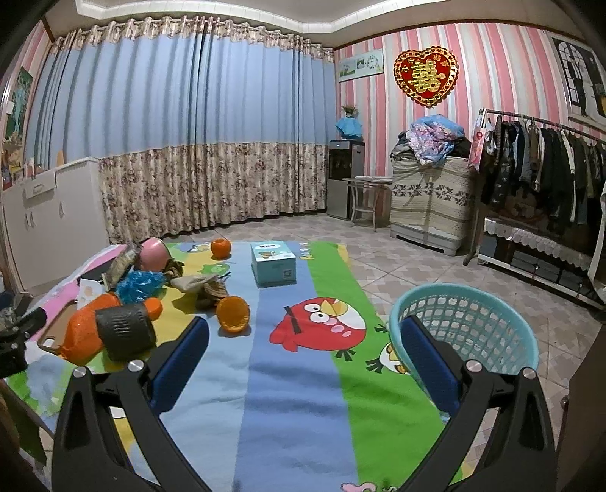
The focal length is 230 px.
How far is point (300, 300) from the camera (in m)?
0.36
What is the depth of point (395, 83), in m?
2.07
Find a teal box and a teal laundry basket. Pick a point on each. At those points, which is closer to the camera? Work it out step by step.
Teal box: at (274, 262), depth ≈ 40.0 cm
Teal laundry basket: at (484, 330), depth ≈ 28.4 cm
Depths: 28.4 < 40.0
Closer to the camera: teal laundry basket
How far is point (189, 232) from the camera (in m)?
2.34
